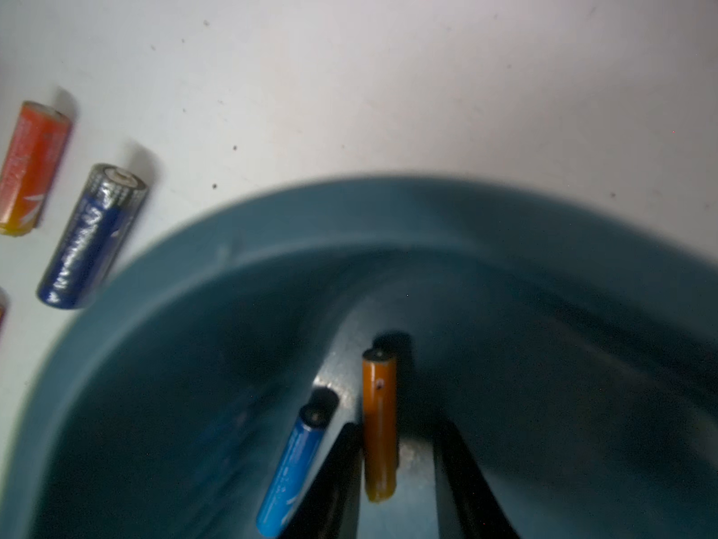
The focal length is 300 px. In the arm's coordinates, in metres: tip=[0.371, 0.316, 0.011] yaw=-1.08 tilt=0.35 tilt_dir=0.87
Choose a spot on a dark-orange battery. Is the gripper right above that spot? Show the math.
Dark-orange battery: at (379, 420)
Going straight down, the gripper lands at: (391, 441)
Offset right in the picture: about -0.003 m
Offset up in the picture: about 0.012 m
Picture right, in the arm's axes = (cos(yaw), sin(yaw)) = (cos(-1.08), sin(-1.08)) = (0.471, -0.882)
Picture up, in the arm's axes = (-sin(yaw), cos(yaw)) = (0.882, 0.471)
Move = offset right * picture right + offset up * picture up = -0.003 * (0.471, -0.882) + 0.012 * (0.882, 0.471) = (0.009, 0.008) m
Target = tip + move = (0.371, 0.316) + (0.009, 0.008) = (0.380, 0.324) m
Length of the move = sqrt(0.009^2 + 0.008^2) = 0.012 m
Lined up (within 0.02 m)? 0.012 < 0.02, so yes
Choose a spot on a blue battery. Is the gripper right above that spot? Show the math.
Blue battery: at (292, 470)
Going straight down, the gripper lands at: (391, 441)
Offset right in the picture: about -0.030 m
Offset up in the picture: about -0.008 m
Picture right, in the arm's axes = (cos(yaw), sin(yaw)) = (cos(-1.08), sin(-1.08)) = (0.471, -0.882)
Picture up, in the arm's axes = (-sin(yaw), cos(yaw)) = (0.882, 0.471)
Move = offset right * picture right + offset up * picture up = -0.030 * (0.471, -0.882) + (-0.008) * (0.882, 0.471) = (-0.021, 0.023) m
Target = tip + move = (0.371, 0.316) + (-0.021, 0.023) = (0.350, 0.339) m
Length of the move = sqrt((-0.021)^2 + 0.023^2) = 0.031 m
Lined up (within 0.02 m)? 0.031 >= 0.02, so no
